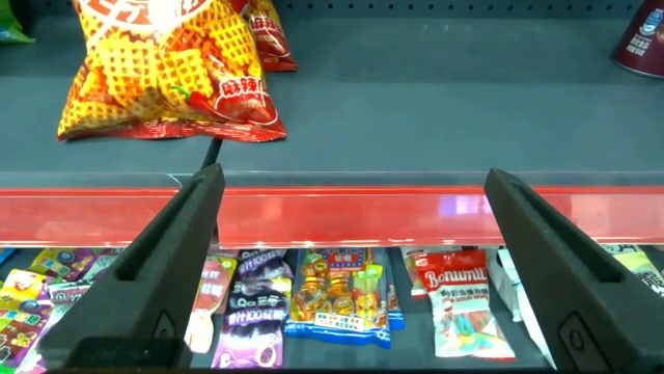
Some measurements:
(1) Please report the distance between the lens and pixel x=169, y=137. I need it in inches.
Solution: Roughly 8.7 in.
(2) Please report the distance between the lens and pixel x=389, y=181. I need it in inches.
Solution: Roughly 8.6 in.
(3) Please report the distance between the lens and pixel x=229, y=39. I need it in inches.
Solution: Roughly 8.3 in.
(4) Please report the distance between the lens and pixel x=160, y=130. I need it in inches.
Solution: Roughly 8.7 in.
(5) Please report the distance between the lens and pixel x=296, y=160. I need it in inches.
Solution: Roughly 8.7 in.
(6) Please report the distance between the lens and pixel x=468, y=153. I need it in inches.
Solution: Roughly 9.0 in.
